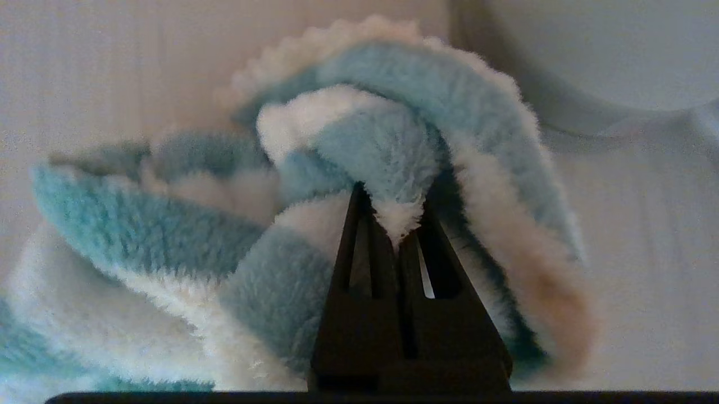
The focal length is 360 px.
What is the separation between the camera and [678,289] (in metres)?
0.17

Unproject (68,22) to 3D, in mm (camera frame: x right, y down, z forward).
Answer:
(-173, -108, 212)

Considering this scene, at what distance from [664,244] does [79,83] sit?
0.32m

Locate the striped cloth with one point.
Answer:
[359,162]

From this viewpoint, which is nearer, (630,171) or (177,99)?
(630,171)

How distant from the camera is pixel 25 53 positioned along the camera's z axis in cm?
20.6

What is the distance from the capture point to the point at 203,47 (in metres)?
0.21

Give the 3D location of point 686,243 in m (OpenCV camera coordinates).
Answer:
(0.160, 0.020, 0.176)

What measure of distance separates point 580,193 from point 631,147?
0.04 meters

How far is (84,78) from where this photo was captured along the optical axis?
0.21m

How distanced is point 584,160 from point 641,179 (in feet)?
0.10

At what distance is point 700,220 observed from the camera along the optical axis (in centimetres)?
17.7

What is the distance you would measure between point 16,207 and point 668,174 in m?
0.34

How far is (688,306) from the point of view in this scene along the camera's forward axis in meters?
0.17

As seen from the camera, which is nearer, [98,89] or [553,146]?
[553,146]

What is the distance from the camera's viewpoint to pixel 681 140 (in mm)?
177

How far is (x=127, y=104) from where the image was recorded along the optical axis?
0.670 ft
